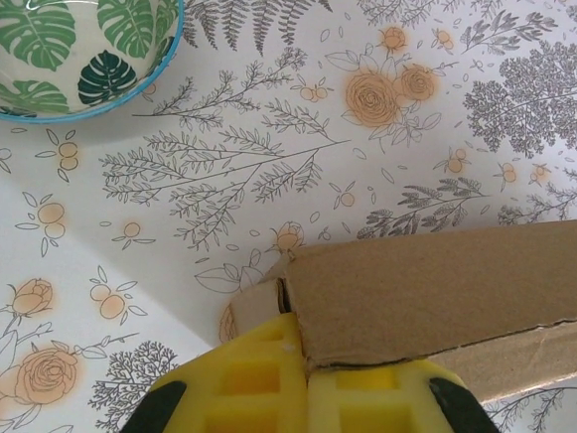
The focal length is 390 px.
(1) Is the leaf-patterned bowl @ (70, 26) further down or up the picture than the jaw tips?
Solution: up
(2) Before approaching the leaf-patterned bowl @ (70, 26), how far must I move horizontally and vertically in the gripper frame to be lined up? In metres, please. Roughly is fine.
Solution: 0.14 metres to the left, 0.06 metres up
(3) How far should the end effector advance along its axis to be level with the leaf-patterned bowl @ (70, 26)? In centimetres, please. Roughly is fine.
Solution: about 17 centimetres
